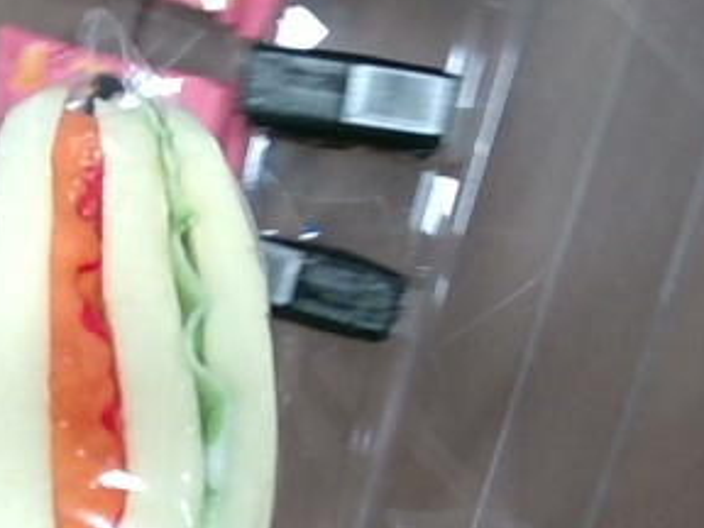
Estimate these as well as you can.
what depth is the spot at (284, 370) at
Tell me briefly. Seen from the camera, the spot at (284, 370) lies at a depth of 478 mm.
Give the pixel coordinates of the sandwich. (121, 421)
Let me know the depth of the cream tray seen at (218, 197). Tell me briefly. I can't find the cream tray in this picture.
